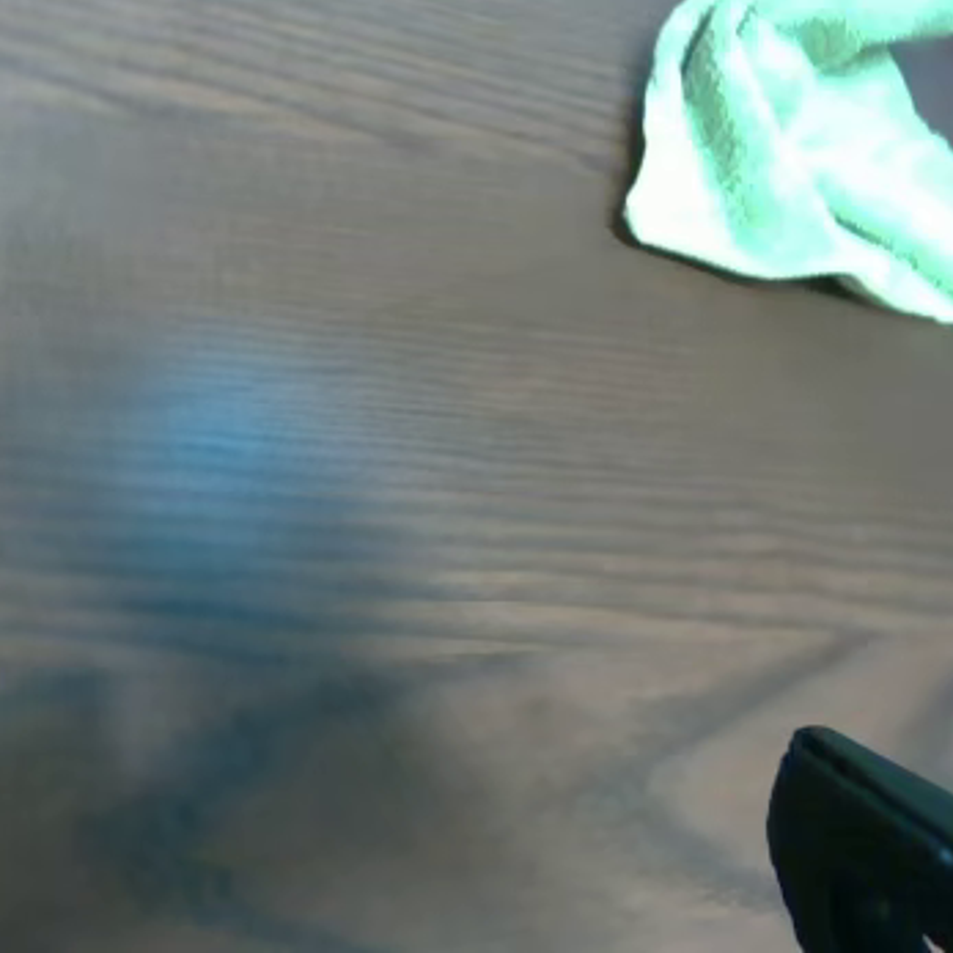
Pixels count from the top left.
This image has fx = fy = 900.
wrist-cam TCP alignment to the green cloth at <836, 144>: Right: 204 mm, up: 28 mm.
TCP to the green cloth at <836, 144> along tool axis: 321 mm.
